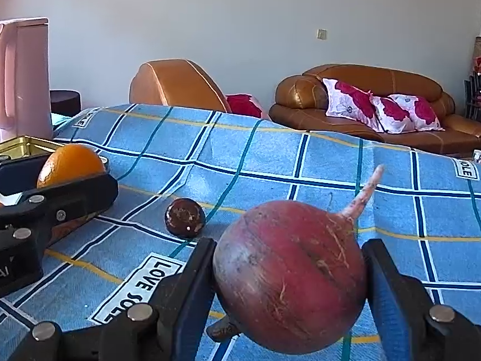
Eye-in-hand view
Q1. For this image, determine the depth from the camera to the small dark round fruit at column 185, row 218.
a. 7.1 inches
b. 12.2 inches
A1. b.

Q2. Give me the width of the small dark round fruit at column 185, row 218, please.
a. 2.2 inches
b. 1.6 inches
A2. b.

